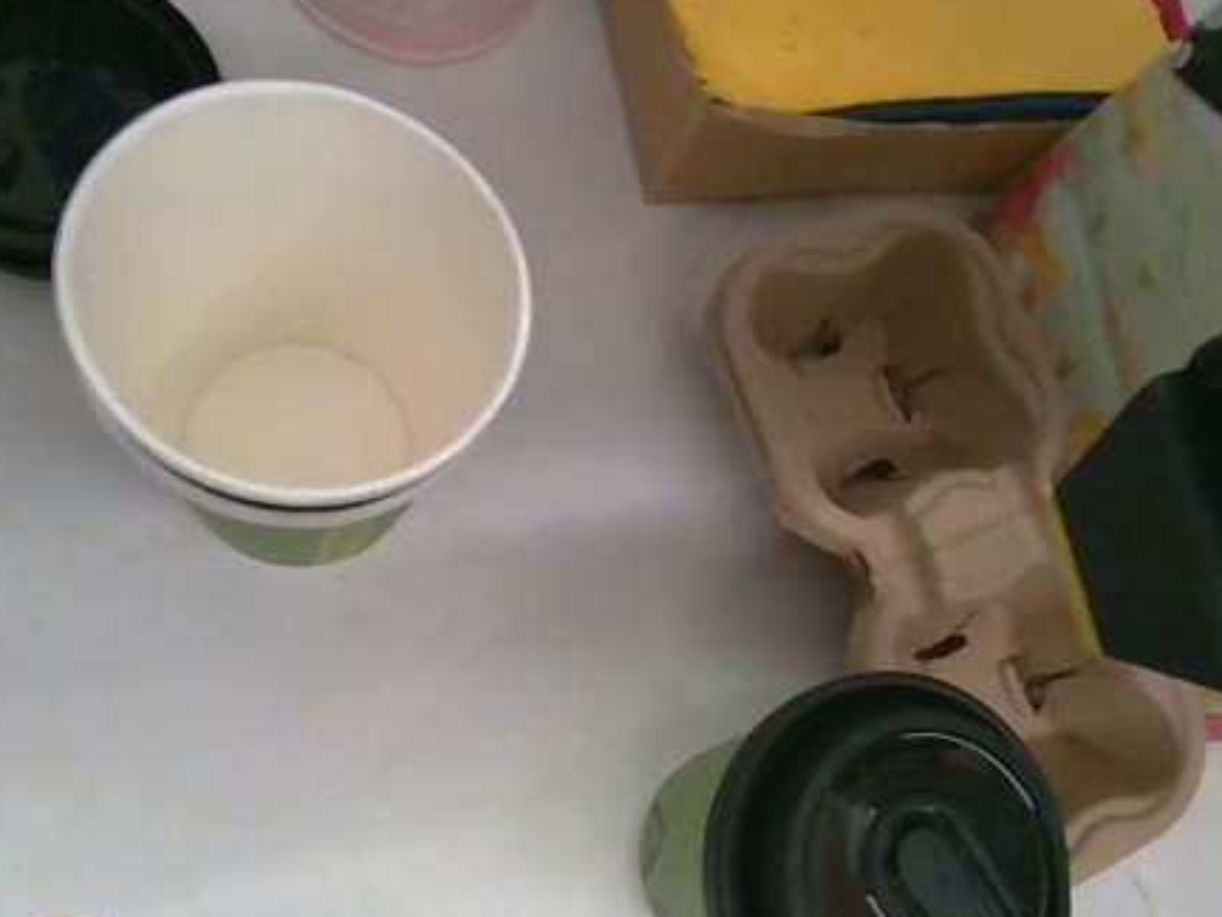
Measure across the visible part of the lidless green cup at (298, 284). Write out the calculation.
True size: about 8.9 cm
Endpoints: (131, 452), (443, 140)
Size in pixels = sqrt((443 - 131)^2 + (452 - 140)^2) = 441 px
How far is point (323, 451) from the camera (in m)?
0.315
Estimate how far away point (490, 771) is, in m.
0.332
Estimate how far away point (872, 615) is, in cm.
32.7
